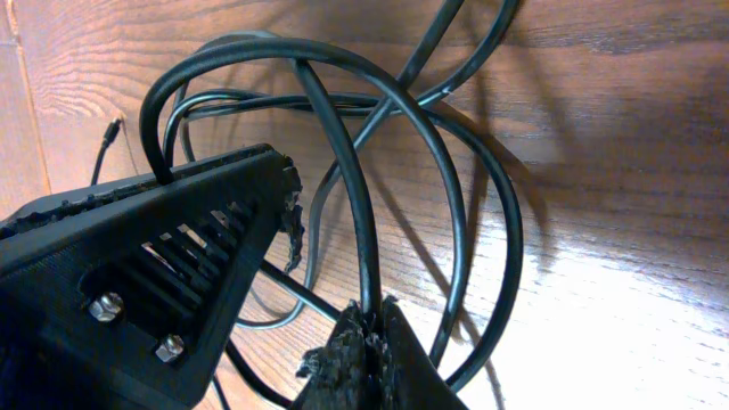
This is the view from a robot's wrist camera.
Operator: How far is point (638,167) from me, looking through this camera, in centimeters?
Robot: 9.1
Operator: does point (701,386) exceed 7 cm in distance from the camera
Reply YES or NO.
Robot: YES.
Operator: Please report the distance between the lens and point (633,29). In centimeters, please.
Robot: 8.7
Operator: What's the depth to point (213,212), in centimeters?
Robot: 11.0
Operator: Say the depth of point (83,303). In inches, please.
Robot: 3.3
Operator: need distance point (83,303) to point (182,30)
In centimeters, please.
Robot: 21.7
